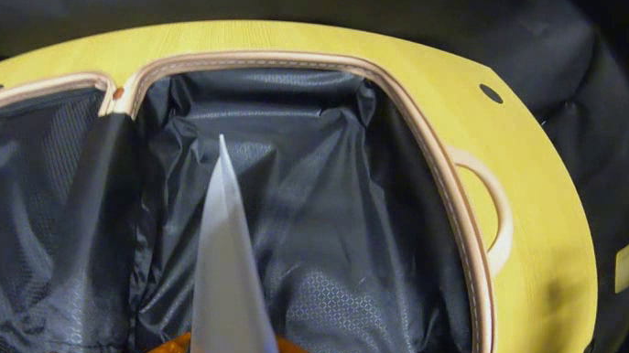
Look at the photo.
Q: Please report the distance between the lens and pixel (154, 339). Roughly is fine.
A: Looks like 0.12 m.
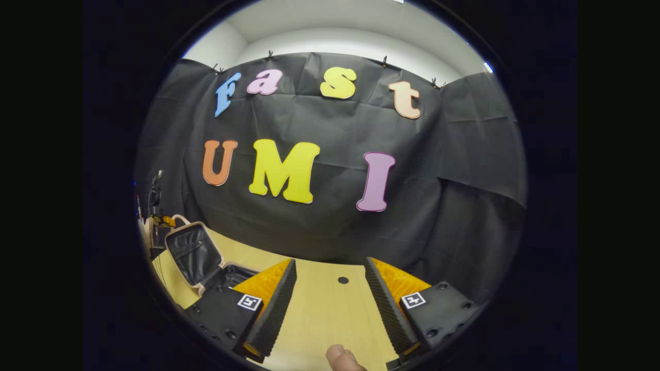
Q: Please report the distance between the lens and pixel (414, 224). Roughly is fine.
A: Looks like 0.79 m.
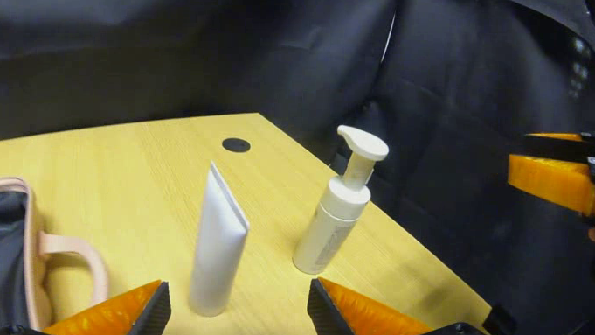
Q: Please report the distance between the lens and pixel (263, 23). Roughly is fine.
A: Looks like 0.51 m.
